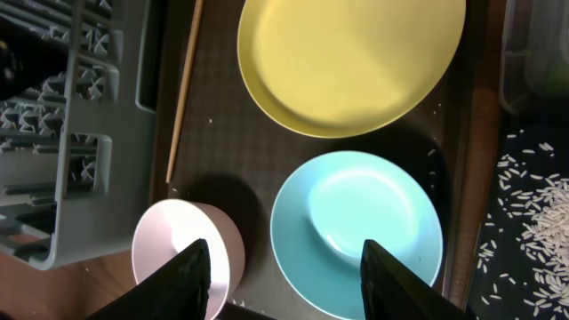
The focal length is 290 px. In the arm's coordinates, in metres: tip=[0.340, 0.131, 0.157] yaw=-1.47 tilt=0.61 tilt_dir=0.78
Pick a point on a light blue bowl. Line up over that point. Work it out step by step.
Light blue bowl: pixel (350, 200)
Going straight down, the gripper lands at: (360, 207)
Gap right in the picture ≈ -0.008 m
Gap up in the picture ≈ 0.006 m
Picture right, in the arm's axes = (cos(yaw), sin(yaw)) = (cos(-1.47), sin(-1.47)) = (0.101, -0.995)
Picture up, in the arm's axes = (-sin(yaw), cos(yaw)) = (0.995, 0.101)
Move = gap right × picture right + gap up × picture up = -0.008 × (0.101, -0.995) + 0.006 × (0.995, 0.101) = (0.005, 0.009) m
New position = tip + move = (0.340, 0.131) + (0.005, 0.009) = (0.345, 0.140) m
Distance to move = √(0.005² + 0.009²) = 0.010 m
Lined up before moving (within 0.02 m)? 0.010 < 0.02, so yes
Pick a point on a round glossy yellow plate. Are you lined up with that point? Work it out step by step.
Round glossy yellow plate: pixel (344, 59)
Going straight down, the gripper lands at: (360, 207)
Gap right in the picture ≈ -0.012 m
Gap up in the picture ≈ 0.127 m
Picture right, in the arm's axes = (cos(yaw), sin(yaw)) = (cos(-1.47), sin(-1.47)) = (0.101, -0.995)
Picture up, in the arm's axes = (-sin(yaw), cos(yaw)) = (0.995, 0.101)
Move = gap right × picture right + gap up × picture up = -0.012 × (0.101, -0.995) + 0.127 × (0.995, 0.101) = (0.125, 0.025) m
New position = tip + move = (0.340, 0.131) + (0.125, 0.025) = (0.465, 0.156) m
Distance to move = √(0.125² + 0.025²) = 0.127 m
Lined up (within 0.02 m)? 0.127 ≥ 0.02, so no
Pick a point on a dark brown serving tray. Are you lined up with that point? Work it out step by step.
Dark brown serving tray: pixel (242, 154)
Going straight down, the gripper lands at: (360, 207)
Gap right in the picture ≈ -0.116 m
Gap up in the picture ≈ 0.047 m
Picture right, in the arm's axes = (cos(yaw), sin(yaw)) = (cos(-1.47), sin(-1.47)) = (0.101, -0.995)
Picture up, in the arm's axes = (-sin(yaw), cos(yaw)) = (0.995, 0.101)
Move = gap right × picture right + gap up × picture up = -0.116 × (0.101, -0.995) + 0.047 × (0.995, 0.101) = (0.035, 0.120) m
New position = tip + move = (0.340, 0.131) + (0.035, 0.120) = (0.375, 0.251) m
Distance to move = √(0.035² + 0.120²) = 0.125 m
Lined up (within 0.02 m)? 0.125 ≥ 0.02, so no
